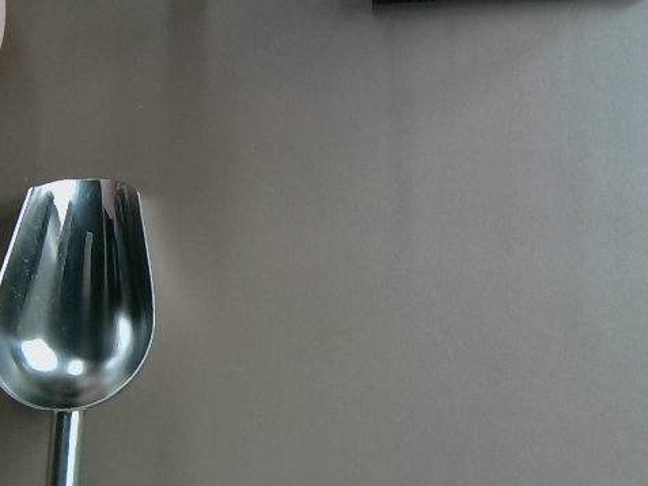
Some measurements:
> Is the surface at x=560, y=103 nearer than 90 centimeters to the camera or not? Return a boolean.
True
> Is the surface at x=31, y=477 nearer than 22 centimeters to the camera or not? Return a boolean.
False
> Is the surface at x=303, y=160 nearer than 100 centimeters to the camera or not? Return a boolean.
True
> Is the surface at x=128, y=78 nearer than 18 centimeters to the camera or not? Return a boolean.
False
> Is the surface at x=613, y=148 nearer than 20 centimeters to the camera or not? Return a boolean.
False
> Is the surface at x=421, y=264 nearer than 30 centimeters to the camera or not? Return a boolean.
False
